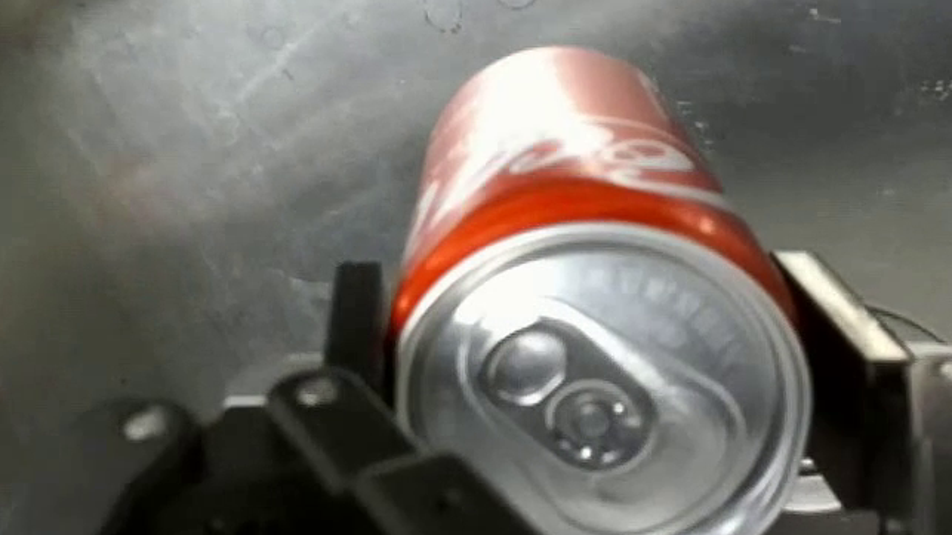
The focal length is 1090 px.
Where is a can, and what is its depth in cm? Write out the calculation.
Position in the image: (600, 368)
Edge pixels: (393, 317), (786, 291)
Size in the image = √((786 − 393)² + (317 − 291)²) = 394 px
Physical size ≈ 5.1 cm
Depth = focal length × physical size / size in the image = 1090 × 5.1 / 394 = 14.1 cm
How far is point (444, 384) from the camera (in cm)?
14.5
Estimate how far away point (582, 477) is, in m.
0.14
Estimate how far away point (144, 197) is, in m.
0.36
